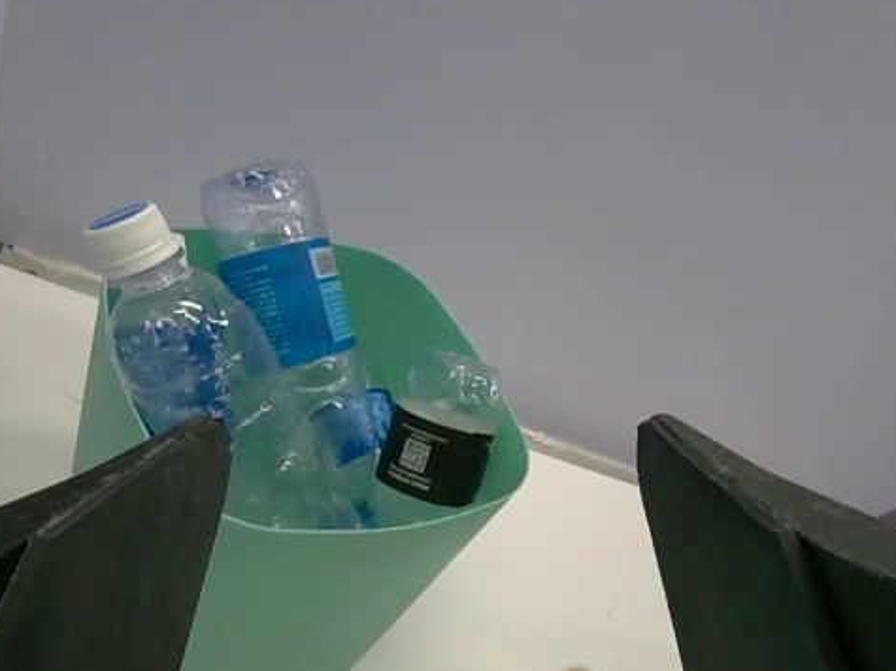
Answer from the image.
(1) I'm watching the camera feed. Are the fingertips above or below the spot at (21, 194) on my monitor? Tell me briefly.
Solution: The fingertips appear below the spot at (21, 194) in the photo.
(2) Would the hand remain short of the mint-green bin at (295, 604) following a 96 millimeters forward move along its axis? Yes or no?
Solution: No
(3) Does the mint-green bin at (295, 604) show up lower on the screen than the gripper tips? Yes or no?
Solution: Yes.
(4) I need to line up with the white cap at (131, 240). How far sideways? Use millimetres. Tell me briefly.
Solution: For the white cap at (131, 240): 119 millimeters left.
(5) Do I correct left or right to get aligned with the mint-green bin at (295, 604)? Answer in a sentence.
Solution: That's left.
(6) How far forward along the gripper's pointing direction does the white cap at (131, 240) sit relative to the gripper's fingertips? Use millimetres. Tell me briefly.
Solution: The white cap at (131, 240): 126 millimeters.
